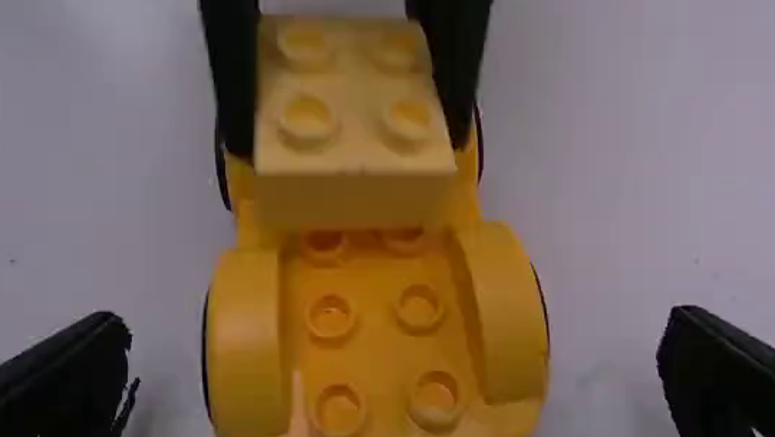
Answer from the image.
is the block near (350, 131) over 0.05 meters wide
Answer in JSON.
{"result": false}
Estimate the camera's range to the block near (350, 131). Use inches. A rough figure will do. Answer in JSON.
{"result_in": 4}
